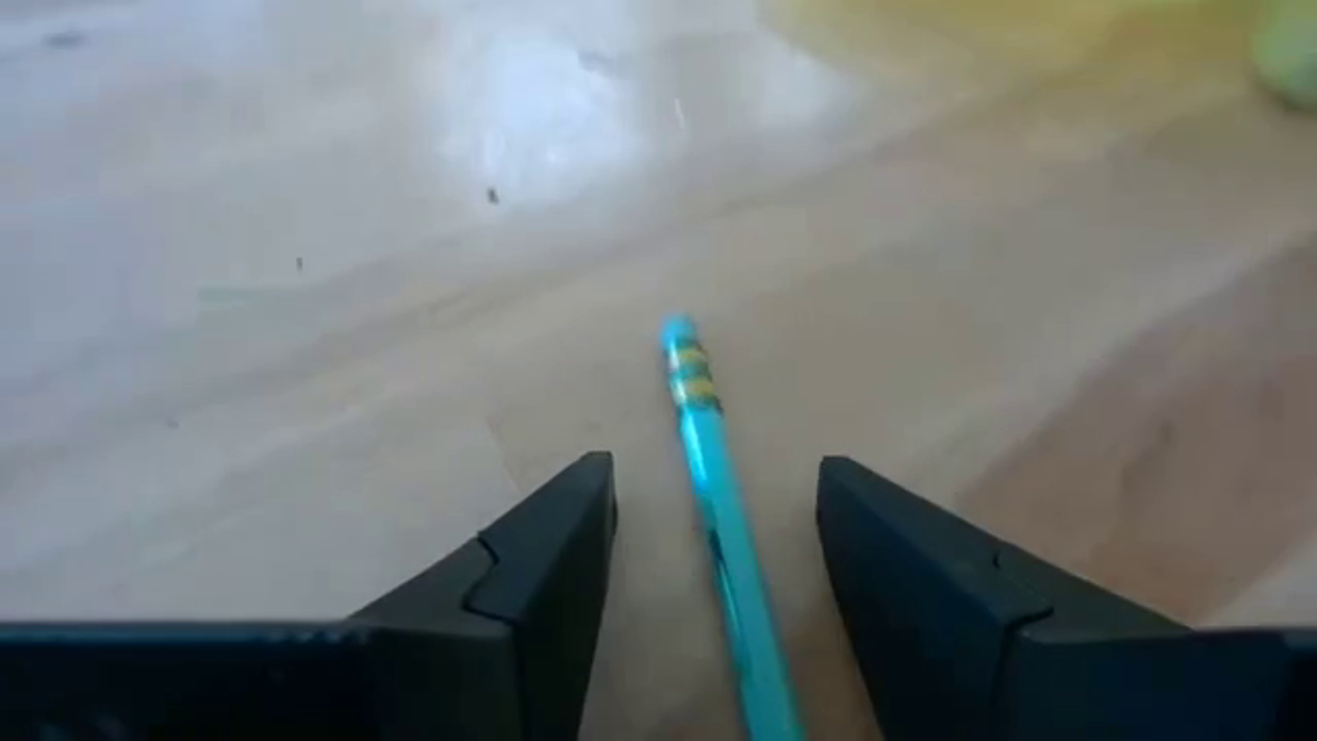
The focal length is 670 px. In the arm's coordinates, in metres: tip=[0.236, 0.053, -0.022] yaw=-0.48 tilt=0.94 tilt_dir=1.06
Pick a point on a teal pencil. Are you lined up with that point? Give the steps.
Teal pencil: pixel (700, 412)
Where the gripper would land if lowered straight down: (724, 492)
Offset right in the image ≈ -0.004 m
Offset up in the image ≈ 0.008 m
Image right, in the arm's axes = (cos(yaw), sin(yaw)) = (cos(-0.48), sin(-0.48)) = (0.887, -0.462)
Image up, in the arm's axes = (-sin(yaw), cos(yaw)) = (0.462, 0.887)
Move = offset right × image right + offset up × image up = -0.004 × (0.887, -0.462) + 0.008 × (0.462, 0.887) = (0.000, 0.009) m
New position = tip + move = (0.236, 0.053) + (0.000, 0.009) = (0.236, 0.062) m
Distance to move = √(0.000² + 0.009²) = 0.009 m
Lined up (within 0.02 m)? 0.009 < 0.02, so yes
